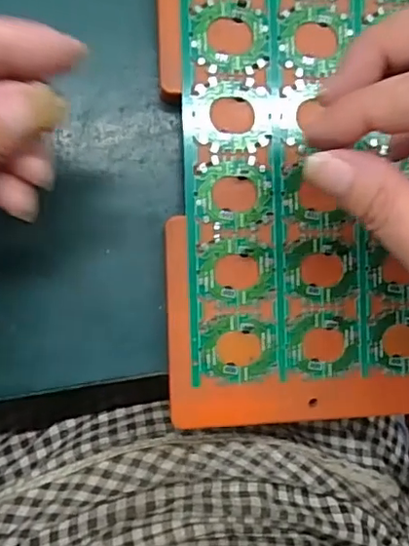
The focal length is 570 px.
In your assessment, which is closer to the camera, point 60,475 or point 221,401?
point 221,401

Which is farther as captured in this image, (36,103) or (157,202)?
(157,202)

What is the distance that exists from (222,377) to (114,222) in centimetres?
8.6

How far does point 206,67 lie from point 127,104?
0.132 ft

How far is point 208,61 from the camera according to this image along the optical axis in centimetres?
25.7

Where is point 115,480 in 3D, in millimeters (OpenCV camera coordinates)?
(-46, 108, 294)

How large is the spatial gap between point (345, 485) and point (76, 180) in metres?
0.219

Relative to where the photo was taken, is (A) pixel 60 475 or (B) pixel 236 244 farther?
(A) pixel 60 475

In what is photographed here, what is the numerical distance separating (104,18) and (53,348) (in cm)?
14.9

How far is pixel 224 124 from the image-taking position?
0.257 m

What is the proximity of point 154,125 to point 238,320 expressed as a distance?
9.8 centimetres

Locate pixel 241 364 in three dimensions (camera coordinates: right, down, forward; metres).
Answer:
(0.016, 0.041, 0.253)

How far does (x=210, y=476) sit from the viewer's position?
0.952ft

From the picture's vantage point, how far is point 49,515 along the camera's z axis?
0.285m

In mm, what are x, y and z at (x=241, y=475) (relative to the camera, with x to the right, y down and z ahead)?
(19, 106, 293)

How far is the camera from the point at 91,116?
266 millimetres

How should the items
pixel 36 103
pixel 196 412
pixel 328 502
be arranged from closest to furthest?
pixel 36 103 < pixel 196 412 < pixel 328 502

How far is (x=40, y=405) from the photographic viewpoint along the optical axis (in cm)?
34.7

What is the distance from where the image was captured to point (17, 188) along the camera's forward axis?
0.195 metres

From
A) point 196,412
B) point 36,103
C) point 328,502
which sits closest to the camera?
point 36,103

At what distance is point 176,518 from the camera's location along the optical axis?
27.9 centimetres

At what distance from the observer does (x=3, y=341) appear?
0.842ft

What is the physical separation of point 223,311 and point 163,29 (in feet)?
0.409
